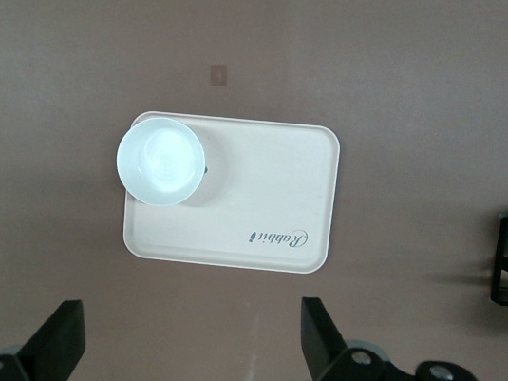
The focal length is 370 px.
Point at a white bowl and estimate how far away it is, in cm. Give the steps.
Pixel: (160, 152)
Opposite edges: (117, 161), (204, 161)
Size in the image = 204 − 117 = 87 px
Actual size ≈ 11.7 cm
Depth = focal length × actual size ÷ size in the image = 370 × 11.7 ÷ 87 = 49.8 cm
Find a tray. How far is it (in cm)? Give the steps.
Pixel: (259, 210)
Opposite edges: (224, 265), (237, 119)
Size in the image = √((237 − 224)² + (265 − 119)²) = 147 px
Actual size ≈ 22.0 cm
Depth = focal length × actual size ÷ size in the image = 370 × 22.0 ÷ 147 = 55.4 cm
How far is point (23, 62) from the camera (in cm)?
54.2
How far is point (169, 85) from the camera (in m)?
0.538
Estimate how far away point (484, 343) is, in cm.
55.7
